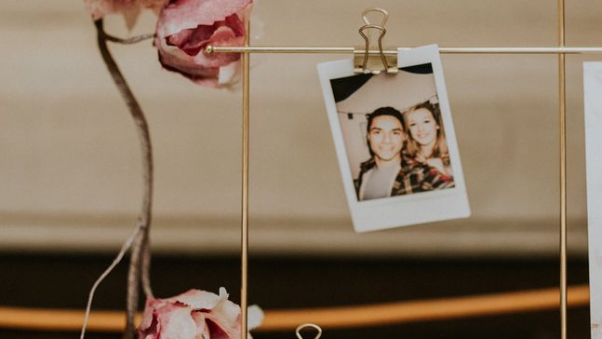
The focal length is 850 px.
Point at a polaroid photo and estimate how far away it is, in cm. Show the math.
Pixel: (394, 142)
Edge pixels: (352, 61), (417, 223)
Apparent size = √((417 - 352)² + (223 - 61)²) = 175 px
Actual size ≈ 8.0 cm
Depth = focal length · actual size / apparent size = 850 · 8.0 / 175 = 38.9 cm
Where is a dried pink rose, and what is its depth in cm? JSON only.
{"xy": [190, 337], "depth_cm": 39.3}
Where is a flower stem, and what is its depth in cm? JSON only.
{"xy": [133, 284], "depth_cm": 42.5}
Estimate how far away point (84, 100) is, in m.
0.48
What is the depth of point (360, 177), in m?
0.39
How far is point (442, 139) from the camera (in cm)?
39.0
